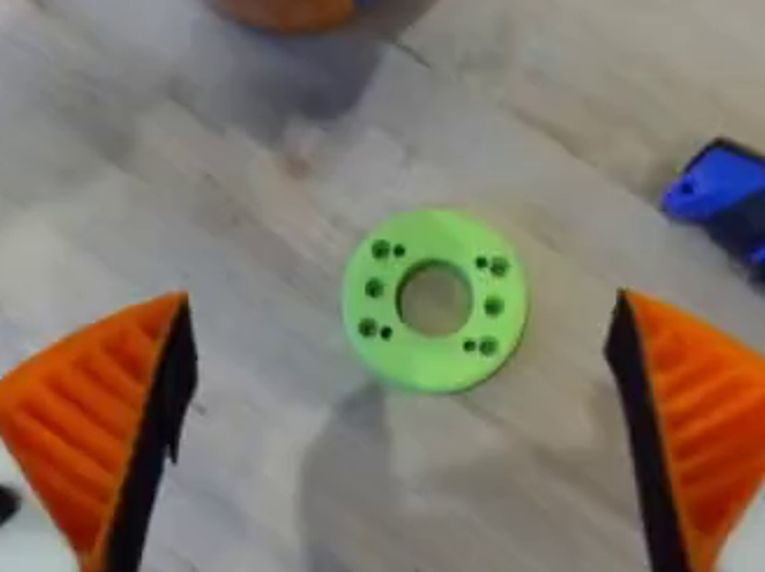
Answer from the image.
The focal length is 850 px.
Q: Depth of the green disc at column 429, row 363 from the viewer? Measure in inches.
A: 15.9in
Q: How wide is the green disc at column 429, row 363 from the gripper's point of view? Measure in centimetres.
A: 8.8cm
